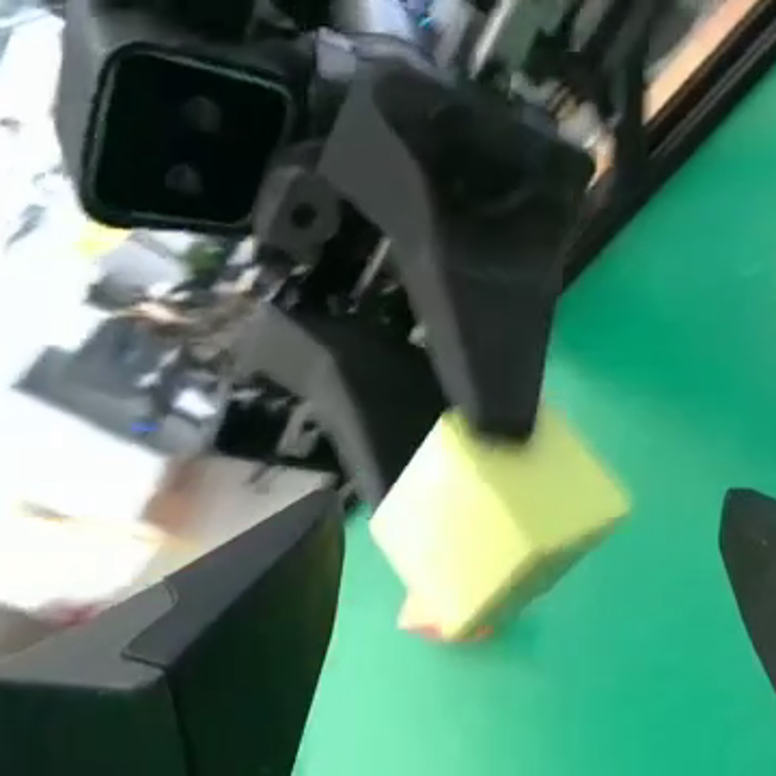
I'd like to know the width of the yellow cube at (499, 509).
4.7 cm.
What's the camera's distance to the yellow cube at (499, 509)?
13.1 cm.
